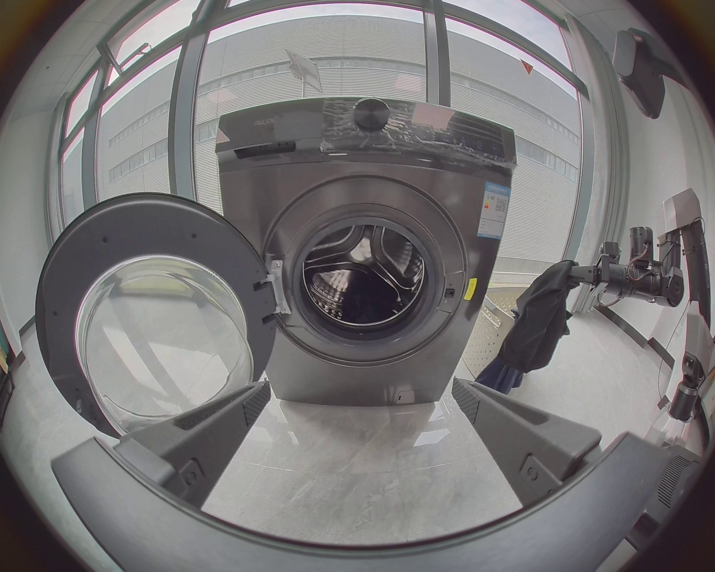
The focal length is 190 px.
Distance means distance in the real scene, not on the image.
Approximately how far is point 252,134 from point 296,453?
2.601ft

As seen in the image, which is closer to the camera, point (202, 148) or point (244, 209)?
point (244, 209)

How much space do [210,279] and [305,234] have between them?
0.188 m

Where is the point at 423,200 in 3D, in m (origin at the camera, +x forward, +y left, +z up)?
(0.323, -0.121, 0.156)

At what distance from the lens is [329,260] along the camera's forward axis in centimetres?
62.8

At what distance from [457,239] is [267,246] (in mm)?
382

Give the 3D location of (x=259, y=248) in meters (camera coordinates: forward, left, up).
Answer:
(0.363, 0.198, 0.075)

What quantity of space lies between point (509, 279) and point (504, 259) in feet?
0.601

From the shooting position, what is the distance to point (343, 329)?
51.7 cm

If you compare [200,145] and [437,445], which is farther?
[200,145]

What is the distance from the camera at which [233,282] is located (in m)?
0.296

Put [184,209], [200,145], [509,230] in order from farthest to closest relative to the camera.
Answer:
[509,230]
[200,145]
[184,209]

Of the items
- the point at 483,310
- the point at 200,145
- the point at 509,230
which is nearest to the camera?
the point at 483,310

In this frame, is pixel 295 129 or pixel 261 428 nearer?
pixel 295 129

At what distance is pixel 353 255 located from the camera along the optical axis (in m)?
0.635

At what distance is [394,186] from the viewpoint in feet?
1.029

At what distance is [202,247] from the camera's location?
239 millimetres

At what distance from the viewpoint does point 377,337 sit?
1.593 feet

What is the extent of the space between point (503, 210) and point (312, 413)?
791 mm

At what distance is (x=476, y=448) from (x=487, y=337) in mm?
396

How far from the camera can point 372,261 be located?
626 mm

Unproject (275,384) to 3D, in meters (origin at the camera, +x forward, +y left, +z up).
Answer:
(0.558, 0.263, -0.322)

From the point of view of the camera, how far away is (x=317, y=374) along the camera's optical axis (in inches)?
20.61
